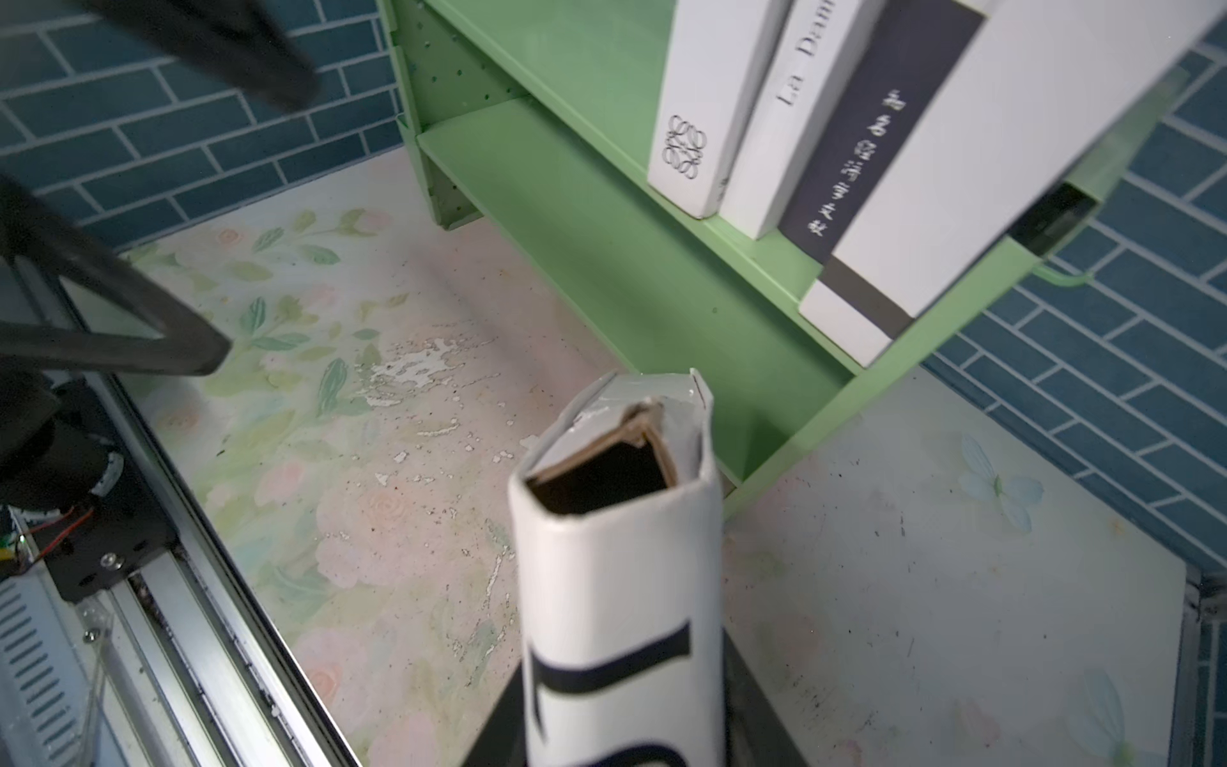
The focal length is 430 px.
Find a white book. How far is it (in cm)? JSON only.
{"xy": [726, 33], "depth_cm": 17.3}
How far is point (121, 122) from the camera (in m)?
0.475
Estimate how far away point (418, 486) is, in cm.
41.8
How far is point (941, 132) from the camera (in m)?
0.140
